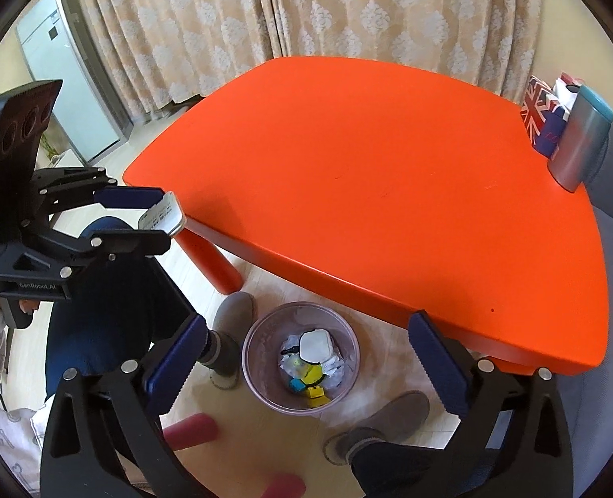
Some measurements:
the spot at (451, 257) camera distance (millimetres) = 178
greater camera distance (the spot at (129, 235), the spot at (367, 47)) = spot at (367, 47)
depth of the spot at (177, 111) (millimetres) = 1534
